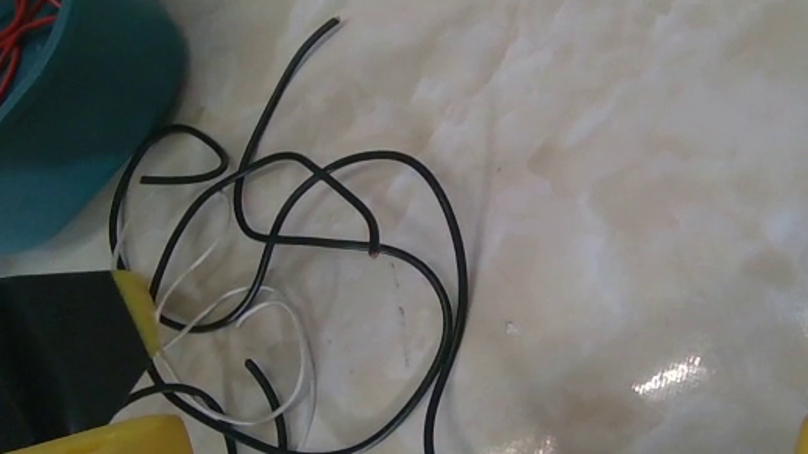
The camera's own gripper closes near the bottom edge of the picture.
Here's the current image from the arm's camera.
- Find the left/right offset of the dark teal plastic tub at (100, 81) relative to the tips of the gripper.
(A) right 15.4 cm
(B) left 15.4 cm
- B
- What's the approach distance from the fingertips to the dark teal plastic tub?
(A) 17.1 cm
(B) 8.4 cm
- A
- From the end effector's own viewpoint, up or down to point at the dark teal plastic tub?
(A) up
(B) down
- A
